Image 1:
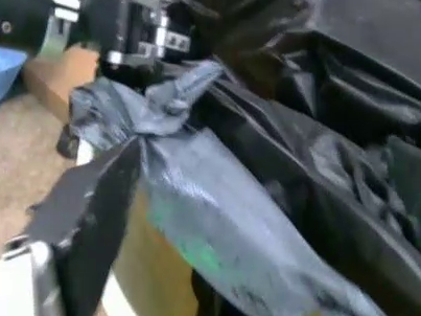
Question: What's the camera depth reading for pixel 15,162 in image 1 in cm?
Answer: 65.8 cm

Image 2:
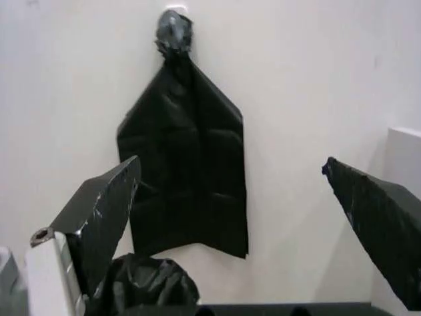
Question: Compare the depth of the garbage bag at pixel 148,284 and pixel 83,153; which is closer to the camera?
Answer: The garbage bag at pixel 148,284

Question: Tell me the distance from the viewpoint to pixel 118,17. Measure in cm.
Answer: 49.3 cm

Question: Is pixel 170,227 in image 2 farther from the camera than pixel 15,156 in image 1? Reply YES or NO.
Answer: NO

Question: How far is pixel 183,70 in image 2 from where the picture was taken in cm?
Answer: 48.3 cm

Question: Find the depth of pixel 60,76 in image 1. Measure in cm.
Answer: 74.0 cm

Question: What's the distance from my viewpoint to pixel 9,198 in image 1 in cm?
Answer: 61.2 cm

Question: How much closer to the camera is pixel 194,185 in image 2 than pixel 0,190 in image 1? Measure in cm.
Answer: 8.2 cm

